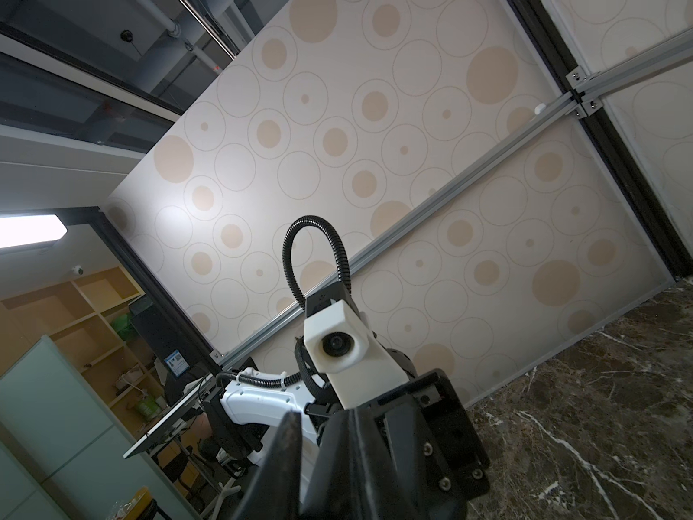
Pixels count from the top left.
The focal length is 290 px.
Could you figure out which of pixel (412, 435) and pixel (296, 30) is farther away? Tell me briefly. -> I'd go with pixel (296, 30).
depth of pixel (56, 420)
Measure in centimeters. Tell me briefly. -> I'd estimate 201.0 cm.
Work out how far pixel (236, 78) is from the camera's viewpoint. Measure in centimeters. Tell me briefly. -> Depth: 65.1 cm.
I'm wondering how far pixel (81, 436) is from pixel (296, 30). Measure in centimeters. Tell me briefly. -> That's roughly 286.8 cm.
